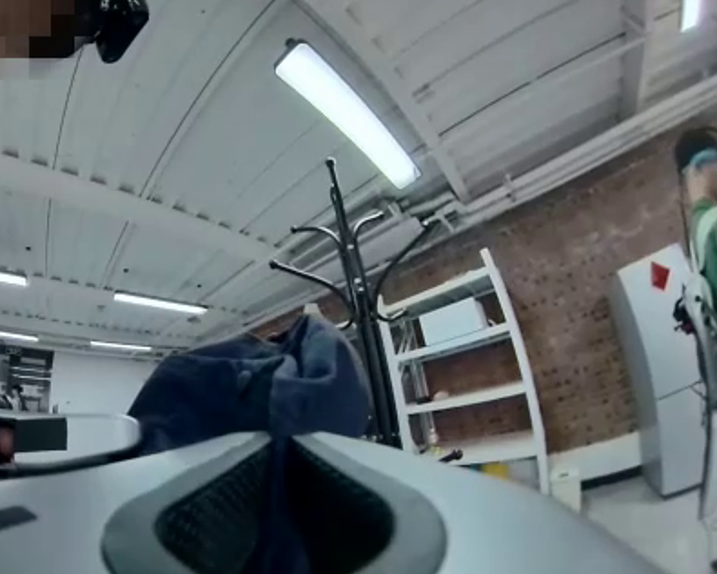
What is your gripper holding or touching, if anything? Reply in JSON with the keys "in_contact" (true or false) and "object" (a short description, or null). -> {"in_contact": true, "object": "dark blue fabric"}
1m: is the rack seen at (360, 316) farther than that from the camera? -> No
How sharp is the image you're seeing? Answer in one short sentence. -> It is somewhat soft and blurry, especially toward the edges.
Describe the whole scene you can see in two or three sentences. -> The view is tilted up into a large indoor room with a white ceiling, long light fixtures and a brick wall. A black coat stand and a white shelving unit stand in the middle, with a pale fridge-like cabinet bearing a red diamond to the right and part of a person in green at the right edge. Dark blue fabric and the grey gripper fill the foreground.
